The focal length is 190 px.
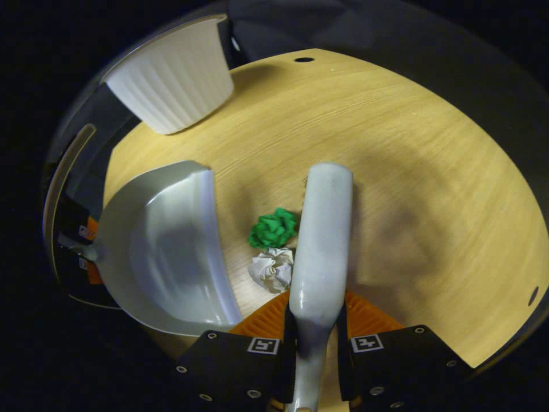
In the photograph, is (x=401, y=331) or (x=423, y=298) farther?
(x=423, y=298)

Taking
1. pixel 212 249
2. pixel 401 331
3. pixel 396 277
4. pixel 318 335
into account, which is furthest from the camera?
pixel 212 249

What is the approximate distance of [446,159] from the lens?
0.525 ft

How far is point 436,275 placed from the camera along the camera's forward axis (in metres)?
0.122

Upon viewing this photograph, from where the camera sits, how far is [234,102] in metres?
0.288

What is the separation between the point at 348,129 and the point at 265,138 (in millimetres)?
113

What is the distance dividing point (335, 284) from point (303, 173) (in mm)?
141

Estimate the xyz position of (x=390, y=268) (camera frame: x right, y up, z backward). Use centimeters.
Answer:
(11.0, -7.0, -14.2)

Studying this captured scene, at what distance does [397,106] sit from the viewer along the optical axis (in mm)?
209

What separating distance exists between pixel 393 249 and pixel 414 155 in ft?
0.463

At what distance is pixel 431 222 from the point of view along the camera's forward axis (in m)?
0.144

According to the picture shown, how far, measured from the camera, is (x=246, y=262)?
7.03 inches

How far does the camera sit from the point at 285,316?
0.096 meters

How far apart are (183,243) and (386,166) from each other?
0.862ft

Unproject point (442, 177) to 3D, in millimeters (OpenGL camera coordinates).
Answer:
(208, 44, -155)

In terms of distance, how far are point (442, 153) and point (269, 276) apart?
0.926 ft

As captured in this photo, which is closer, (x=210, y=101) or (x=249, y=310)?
(x=249, y=310)

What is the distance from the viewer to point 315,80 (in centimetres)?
27.2

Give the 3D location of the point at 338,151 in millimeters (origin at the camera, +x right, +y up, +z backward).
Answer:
(74, 75, -201)

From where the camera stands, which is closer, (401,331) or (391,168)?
(401,331)

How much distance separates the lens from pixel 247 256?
0.593ft

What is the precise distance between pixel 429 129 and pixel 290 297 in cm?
31.3

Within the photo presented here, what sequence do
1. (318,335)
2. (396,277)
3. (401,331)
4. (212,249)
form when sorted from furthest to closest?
(212,249) → (396,277) → (318,335) → (401,331)
